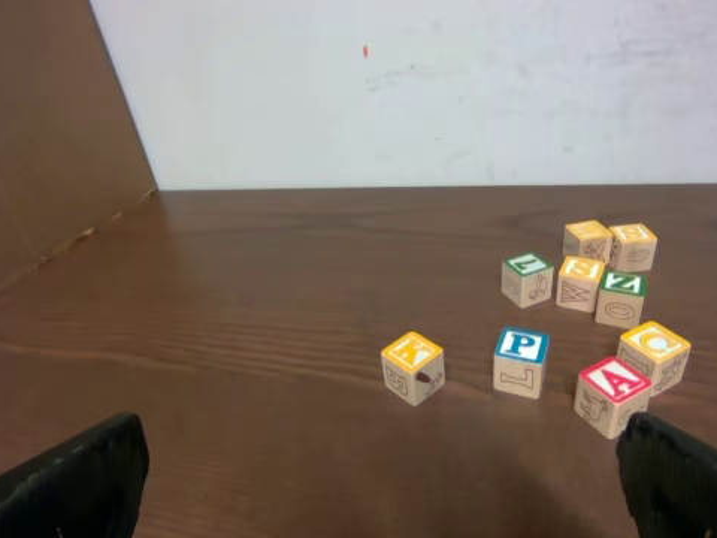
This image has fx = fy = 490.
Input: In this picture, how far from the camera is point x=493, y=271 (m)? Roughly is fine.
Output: Approximately 0.43m.
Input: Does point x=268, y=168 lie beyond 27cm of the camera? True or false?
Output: true
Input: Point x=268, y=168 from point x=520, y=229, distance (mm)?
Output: Roughly 357mm in a straight line.
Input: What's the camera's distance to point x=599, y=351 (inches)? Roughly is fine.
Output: I'd estimate 13in.
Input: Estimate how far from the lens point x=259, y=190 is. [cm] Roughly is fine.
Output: Estimated at 69cm.
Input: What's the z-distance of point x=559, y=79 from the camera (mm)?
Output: Its depth is about 519mm.
